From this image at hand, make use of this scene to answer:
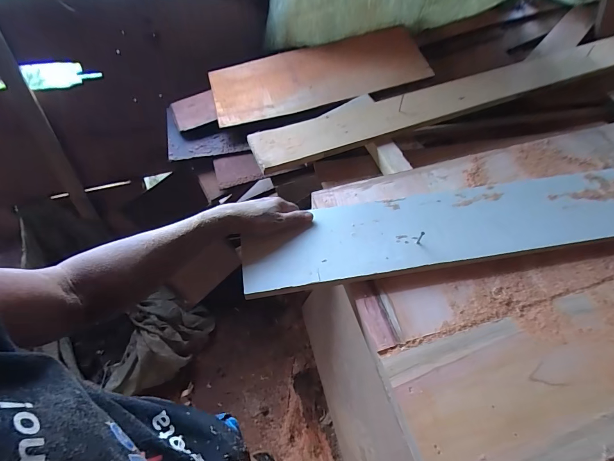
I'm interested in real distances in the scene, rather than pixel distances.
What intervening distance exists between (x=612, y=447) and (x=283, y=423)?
1.017 meters

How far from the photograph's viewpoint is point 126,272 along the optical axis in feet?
1.273

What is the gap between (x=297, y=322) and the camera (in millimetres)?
1262

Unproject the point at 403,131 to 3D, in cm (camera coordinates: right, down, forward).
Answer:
(22.0, -22.6, 73.6)

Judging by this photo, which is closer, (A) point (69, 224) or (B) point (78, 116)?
(B) point (78, 116)

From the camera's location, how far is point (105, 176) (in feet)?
3.476

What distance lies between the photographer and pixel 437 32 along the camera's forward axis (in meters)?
0.981

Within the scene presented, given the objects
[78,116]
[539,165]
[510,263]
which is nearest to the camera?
[510,263]

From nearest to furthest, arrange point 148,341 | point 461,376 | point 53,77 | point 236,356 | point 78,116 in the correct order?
point 461,376
point 53,77
point 78,116
point 148,341
point 236,356

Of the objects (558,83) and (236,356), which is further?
(236,356)

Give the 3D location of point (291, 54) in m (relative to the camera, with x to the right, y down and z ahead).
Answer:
(-0.044, -0.503, 0.925)

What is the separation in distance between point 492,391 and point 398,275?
0.183 meters

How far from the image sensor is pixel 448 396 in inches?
15.58

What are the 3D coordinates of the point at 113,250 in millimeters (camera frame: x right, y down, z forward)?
(-236, 24, 394)

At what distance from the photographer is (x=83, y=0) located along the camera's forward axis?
70.2 cm

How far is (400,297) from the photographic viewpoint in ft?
1.547

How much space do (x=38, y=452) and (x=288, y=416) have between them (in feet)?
3.755

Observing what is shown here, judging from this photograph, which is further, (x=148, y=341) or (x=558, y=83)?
(x=148, y=341)

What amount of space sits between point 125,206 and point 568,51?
1.462m

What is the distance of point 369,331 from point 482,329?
15.5 centimetres

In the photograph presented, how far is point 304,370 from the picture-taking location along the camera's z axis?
122.2cm

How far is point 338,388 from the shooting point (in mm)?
1002

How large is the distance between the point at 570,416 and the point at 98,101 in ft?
3.880
